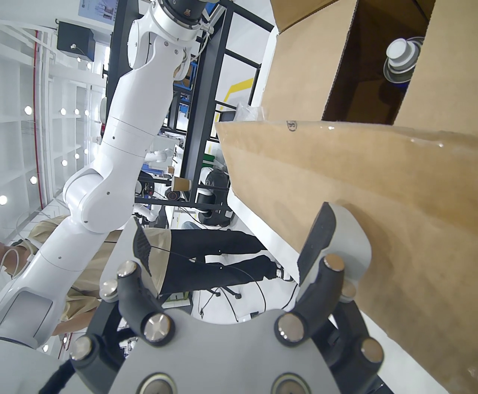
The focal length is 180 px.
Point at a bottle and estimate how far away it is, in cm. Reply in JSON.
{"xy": [401, 59], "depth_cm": 13.3}
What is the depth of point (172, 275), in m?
0.818
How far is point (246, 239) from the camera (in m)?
1.099
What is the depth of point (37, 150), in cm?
345.5
